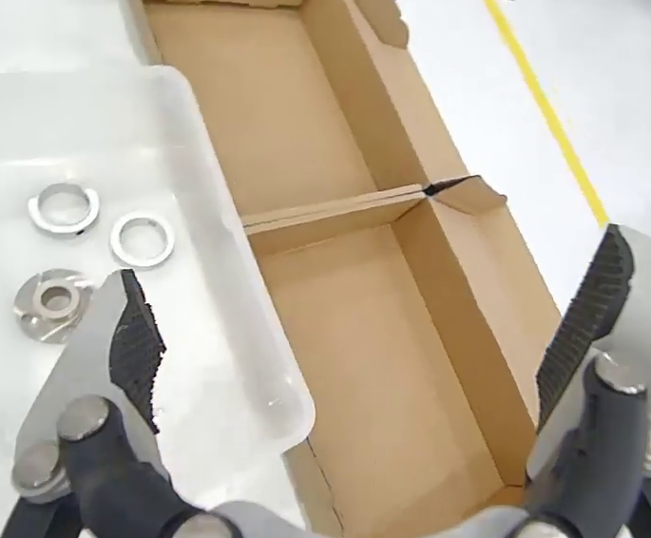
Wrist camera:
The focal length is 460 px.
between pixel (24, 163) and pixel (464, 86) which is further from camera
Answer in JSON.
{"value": "pixel (464, 86)"}
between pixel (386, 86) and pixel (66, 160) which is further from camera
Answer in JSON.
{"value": "pixel (386, 86)"}
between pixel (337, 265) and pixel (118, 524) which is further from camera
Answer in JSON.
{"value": "pixel (337, 265)"}
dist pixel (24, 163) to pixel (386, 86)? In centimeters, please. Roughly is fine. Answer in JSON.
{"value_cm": 35}
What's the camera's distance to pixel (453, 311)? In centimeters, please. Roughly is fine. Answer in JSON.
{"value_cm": 48}
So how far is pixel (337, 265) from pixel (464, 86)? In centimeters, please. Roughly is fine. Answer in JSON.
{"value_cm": 161}
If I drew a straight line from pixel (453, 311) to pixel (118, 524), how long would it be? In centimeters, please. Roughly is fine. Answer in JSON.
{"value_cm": 44}
